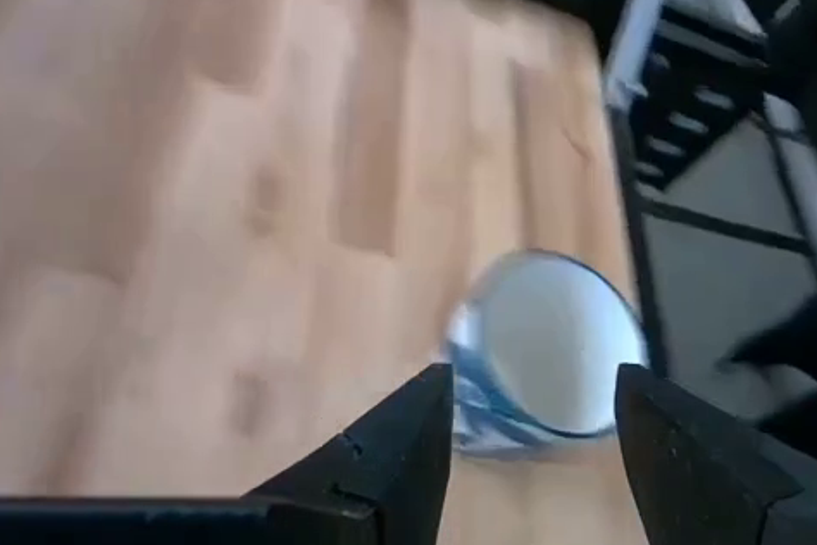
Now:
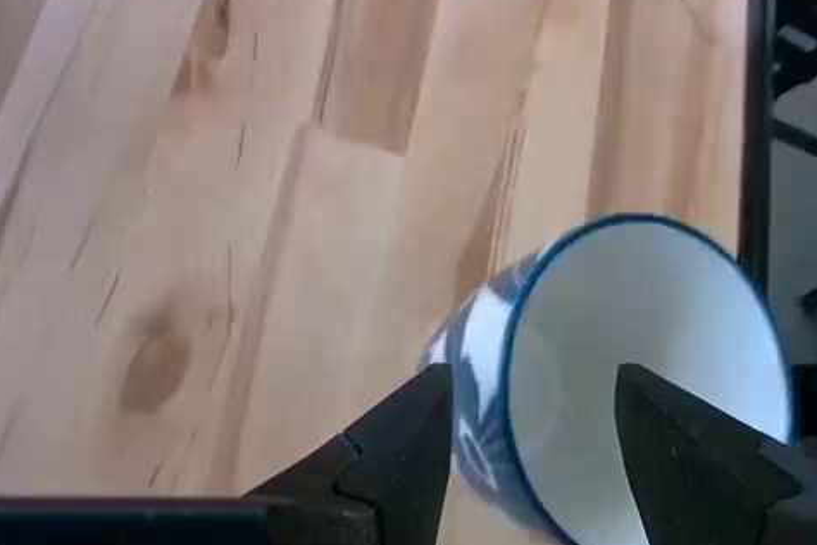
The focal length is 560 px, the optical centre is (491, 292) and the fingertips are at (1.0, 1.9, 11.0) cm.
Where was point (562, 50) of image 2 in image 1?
[487, 174]
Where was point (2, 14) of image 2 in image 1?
[126, 195]
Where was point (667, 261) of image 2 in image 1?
[574, 292]
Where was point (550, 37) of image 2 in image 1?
[477, 166]
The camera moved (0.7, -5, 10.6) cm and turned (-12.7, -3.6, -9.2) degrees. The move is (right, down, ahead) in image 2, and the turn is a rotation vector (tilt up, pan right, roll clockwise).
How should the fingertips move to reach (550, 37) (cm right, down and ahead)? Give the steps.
Match in image 1: (477, 166)
Lens distortion: small
Without the rotation = (477, 166) rotated by (12.7, 3.6, 9.2) degrees = (545, 29)
Parallax in y = 29 - 37 = -8 px, too small to triangulate
Estimated depth ≈ 27.3 cm
Right of the camera = (x - centre x) * depth / focal length = (550 - 491) * 27.3 / 560 = 2.9 cm
Down from the camera = (y - centre y) * depth / focal length = (37 - 292) * 27.3 / 560 = -12.4 cm
From the fingertips = (right, down, depth) - fingertips = (2.9, -12.4, 27.3) - (1.0, 1.9, 11.0) = (1.9, -14.3, 16.3) cm
Would the fingertips close on that exact spot? no
